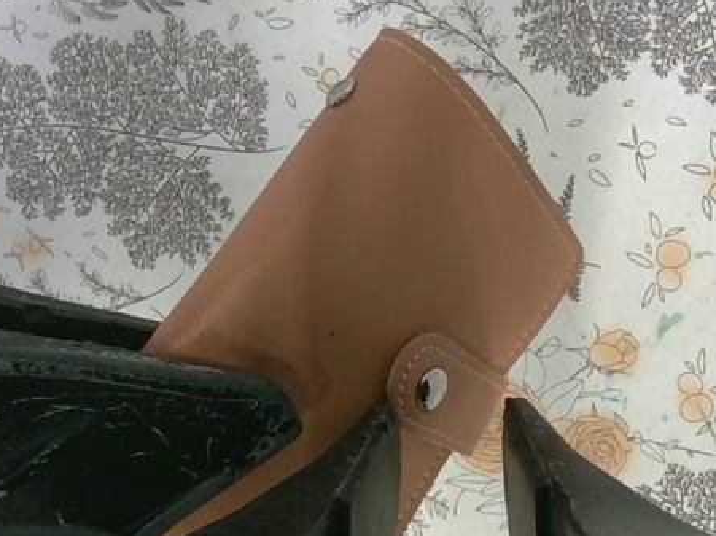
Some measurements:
> From fingertips to the brown cover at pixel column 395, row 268, what's the distance? Tell me briefly.
About 36 mm.
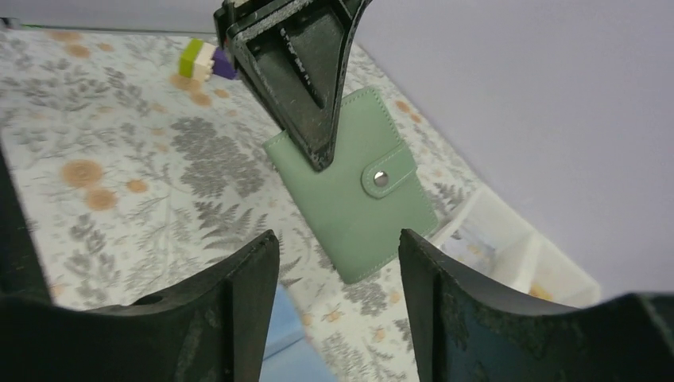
> From fingertips to the green wallet, what's the distance? Tell me briefly.
About 69 mm.
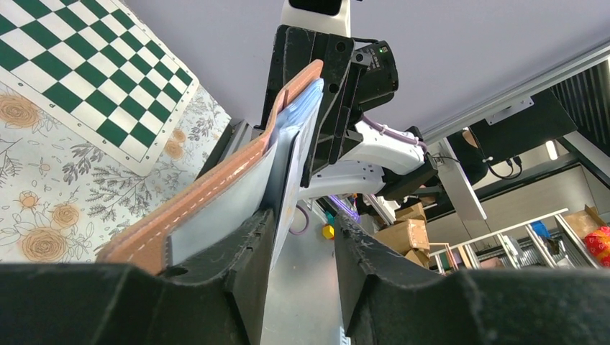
> From fingertips to the tan cover at pixel column 144, row 244, what's the distance? Tell me briefly.
About 80 mm.
